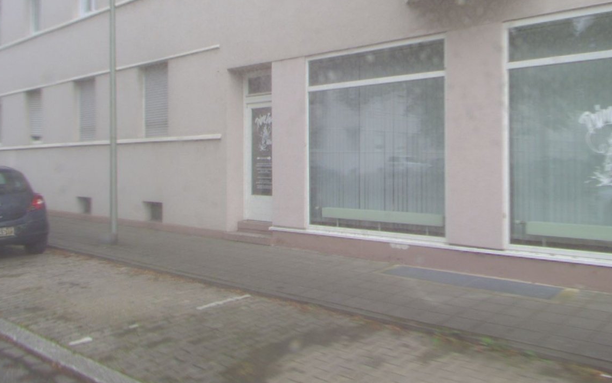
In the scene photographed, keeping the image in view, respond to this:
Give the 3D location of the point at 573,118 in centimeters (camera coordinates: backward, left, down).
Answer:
(-583, -314, -81)

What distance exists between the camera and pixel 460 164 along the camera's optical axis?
6.47 meters

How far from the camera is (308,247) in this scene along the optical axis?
8409 mm

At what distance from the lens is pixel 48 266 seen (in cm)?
830

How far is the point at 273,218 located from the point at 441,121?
11.1 feet

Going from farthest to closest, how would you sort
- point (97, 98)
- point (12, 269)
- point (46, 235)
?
point (97, 98)
point (46, 235)
point (12, 269)

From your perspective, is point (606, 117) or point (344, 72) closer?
point (606, 117)

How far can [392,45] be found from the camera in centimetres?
713

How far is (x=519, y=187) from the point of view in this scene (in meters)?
6.29

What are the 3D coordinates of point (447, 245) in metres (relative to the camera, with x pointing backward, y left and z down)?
(-6.68, -1.82, 0.66)

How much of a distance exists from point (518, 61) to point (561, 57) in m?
0.68

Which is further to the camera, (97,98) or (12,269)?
(97,98)

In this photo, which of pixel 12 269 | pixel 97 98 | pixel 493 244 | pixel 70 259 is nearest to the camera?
pixel 493 244

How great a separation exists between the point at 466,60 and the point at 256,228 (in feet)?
16.2

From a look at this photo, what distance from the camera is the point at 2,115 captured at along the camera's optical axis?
58.1ft

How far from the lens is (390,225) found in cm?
777

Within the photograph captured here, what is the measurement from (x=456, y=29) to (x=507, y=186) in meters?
2.00

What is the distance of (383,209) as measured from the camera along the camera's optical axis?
7.78m

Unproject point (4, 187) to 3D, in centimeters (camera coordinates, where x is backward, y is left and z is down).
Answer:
(-923, 478, -8)

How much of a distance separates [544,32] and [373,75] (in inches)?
103

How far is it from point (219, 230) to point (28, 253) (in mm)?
3040

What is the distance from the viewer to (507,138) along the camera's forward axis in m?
6.06

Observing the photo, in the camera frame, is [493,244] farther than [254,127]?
No
